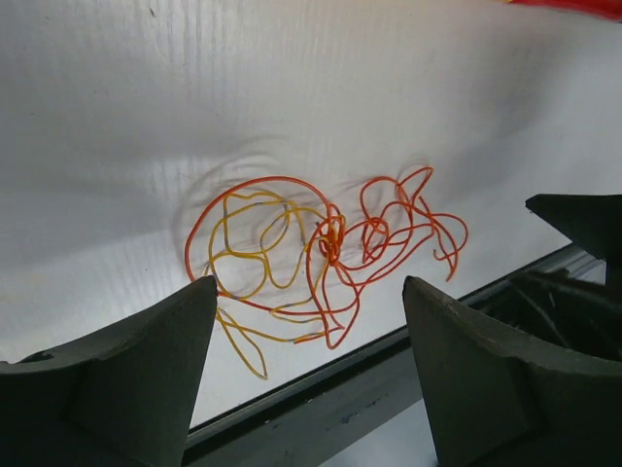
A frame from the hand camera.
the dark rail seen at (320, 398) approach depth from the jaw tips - 2.4 cm
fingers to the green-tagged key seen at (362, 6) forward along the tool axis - Not visible
